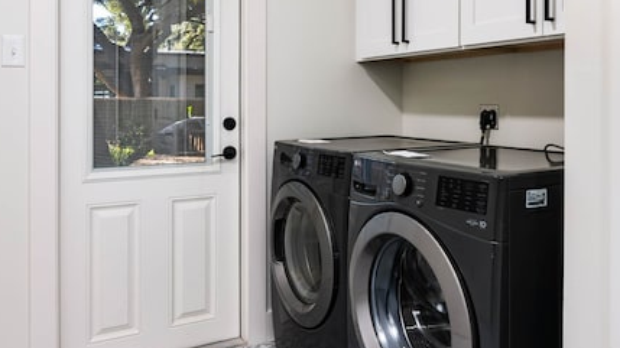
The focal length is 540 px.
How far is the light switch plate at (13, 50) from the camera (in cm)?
199.1
